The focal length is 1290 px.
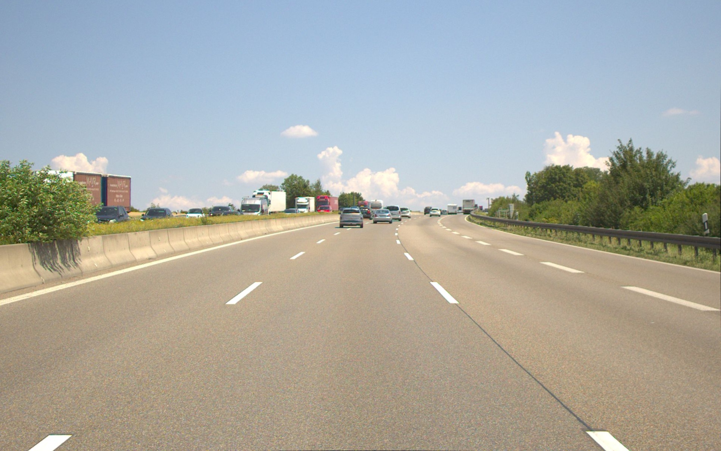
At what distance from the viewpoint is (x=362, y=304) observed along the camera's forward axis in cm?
2017

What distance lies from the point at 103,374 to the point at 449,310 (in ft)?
28.1

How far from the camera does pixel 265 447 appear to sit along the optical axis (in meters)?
8.24

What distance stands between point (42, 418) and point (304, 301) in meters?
11.3

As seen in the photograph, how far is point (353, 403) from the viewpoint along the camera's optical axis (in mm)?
10037

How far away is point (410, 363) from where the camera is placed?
12.5m

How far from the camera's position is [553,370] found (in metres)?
12.3

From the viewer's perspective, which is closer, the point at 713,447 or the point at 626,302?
the point at 713,447

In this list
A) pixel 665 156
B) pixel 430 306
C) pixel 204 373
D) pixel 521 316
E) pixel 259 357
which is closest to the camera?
pixel 204 373

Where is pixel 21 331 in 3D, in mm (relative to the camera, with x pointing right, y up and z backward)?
(-4053, -1325, -15496)

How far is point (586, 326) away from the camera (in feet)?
55.3

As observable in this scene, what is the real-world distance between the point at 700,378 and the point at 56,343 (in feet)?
22.8

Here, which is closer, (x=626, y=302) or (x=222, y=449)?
(x=222, y=449)

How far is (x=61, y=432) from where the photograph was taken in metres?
8.66

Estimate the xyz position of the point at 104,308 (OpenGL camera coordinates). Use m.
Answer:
(-3.75, -1.29, -19.01)

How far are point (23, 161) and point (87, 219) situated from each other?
1.95m

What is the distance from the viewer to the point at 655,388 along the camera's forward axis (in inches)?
437

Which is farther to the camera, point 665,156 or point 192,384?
point 665,156

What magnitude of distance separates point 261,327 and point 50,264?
34.1 ft

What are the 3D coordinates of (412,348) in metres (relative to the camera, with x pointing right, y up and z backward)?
(0.60, -1.38, -14.00)

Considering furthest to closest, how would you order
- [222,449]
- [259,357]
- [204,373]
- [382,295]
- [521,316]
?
[382,295] > [521,316] > [259,357] > [204,373] > [222,449]

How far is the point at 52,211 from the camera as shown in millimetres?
25330

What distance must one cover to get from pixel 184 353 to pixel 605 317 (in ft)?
23.4
